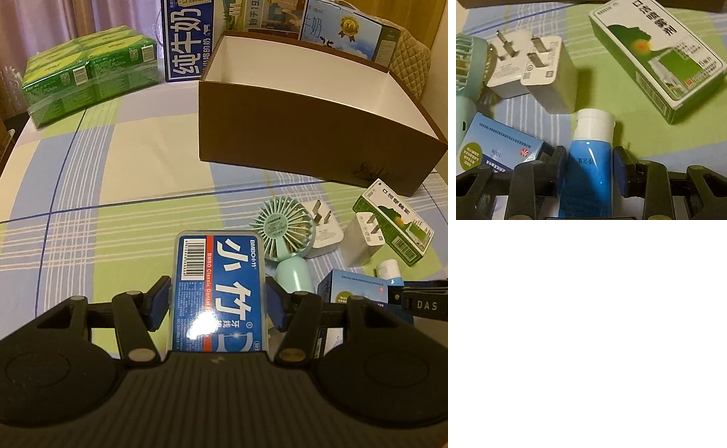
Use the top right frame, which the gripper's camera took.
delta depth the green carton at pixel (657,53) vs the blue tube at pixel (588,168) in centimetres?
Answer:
3.7
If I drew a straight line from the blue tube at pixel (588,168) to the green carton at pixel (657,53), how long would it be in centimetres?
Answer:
9.5
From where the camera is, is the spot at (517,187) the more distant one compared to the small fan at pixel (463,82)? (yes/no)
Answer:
No.
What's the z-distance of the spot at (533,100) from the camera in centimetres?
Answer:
20.7
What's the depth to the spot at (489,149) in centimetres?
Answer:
15.1
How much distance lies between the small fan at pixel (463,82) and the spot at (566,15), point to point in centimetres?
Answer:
12.9
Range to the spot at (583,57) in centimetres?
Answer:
21.5
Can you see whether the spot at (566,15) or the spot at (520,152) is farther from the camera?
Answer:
spot at (566,15)
